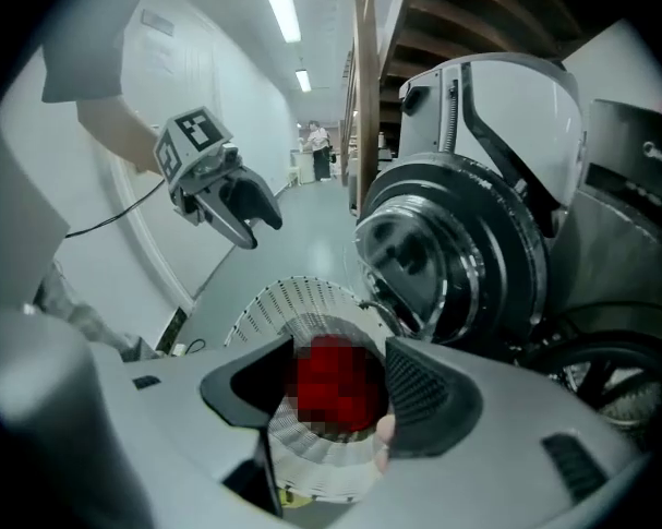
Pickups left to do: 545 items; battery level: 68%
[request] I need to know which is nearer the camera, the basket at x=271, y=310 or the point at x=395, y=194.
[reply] The point at x=395, y=194
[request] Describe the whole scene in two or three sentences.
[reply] A wrist or gripper camera looks down a white-walled corridor, with its own grey jaws in the foreground above a pale perforated basket. Another gripper carrying black-and-white square markers reaches in from the left, and a large machine with a round dark and metallic front stands on the right. A person in a light top and dark trousers is standing far down the corridor.
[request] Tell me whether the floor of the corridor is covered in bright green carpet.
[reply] No, it's a smooth grey floor.
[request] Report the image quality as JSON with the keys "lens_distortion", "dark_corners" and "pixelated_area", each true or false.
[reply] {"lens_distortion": true, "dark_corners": true, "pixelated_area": true}
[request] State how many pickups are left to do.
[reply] There are 545 items left to pick up.
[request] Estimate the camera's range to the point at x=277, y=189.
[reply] 2777 mm
